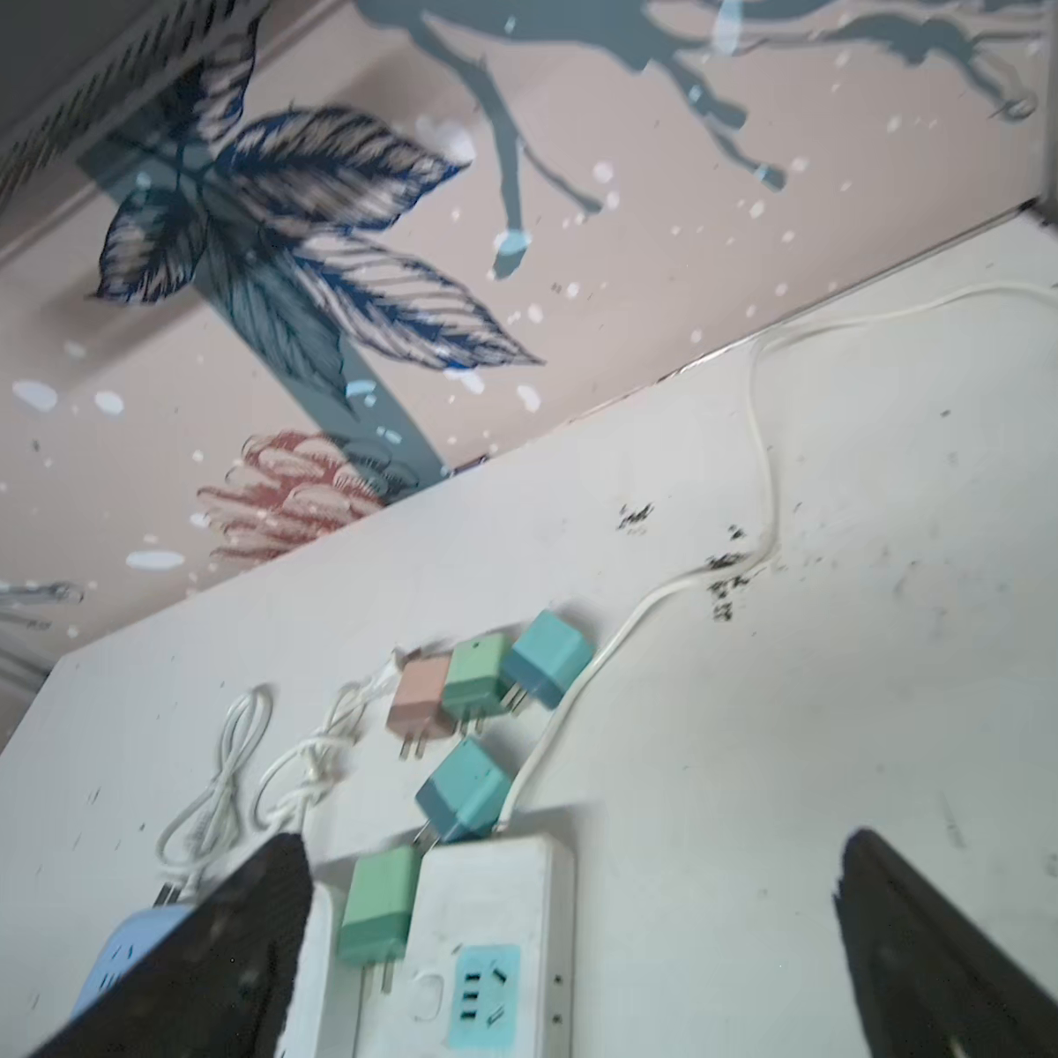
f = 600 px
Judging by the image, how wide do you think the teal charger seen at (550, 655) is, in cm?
4.3 cm
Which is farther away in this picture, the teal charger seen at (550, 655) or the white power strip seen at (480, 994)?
the teal charger
